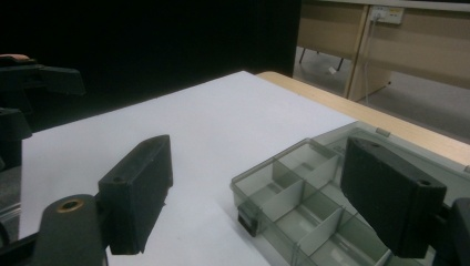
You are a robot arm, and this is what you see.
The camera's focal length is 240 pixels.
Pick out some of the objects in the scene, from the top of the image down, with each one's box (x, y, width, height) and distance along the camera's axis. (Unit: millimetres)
- white power strip: [370, 6, 35, 18]; 1355 mm
- clear plastic compartment box: [231, 122, 239, 144]; 270 mm

